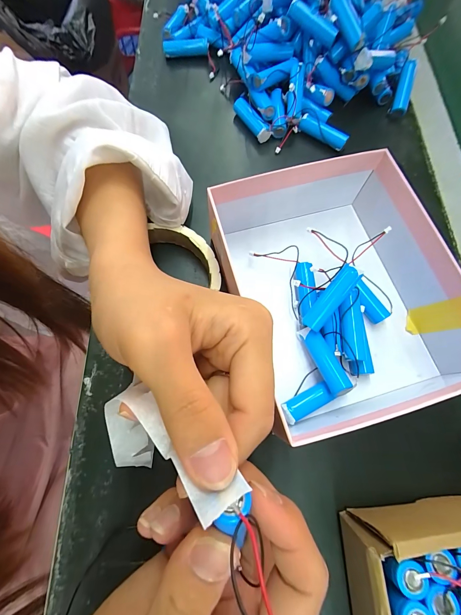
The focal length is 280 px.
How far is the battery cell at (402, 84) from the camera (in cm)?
27.4
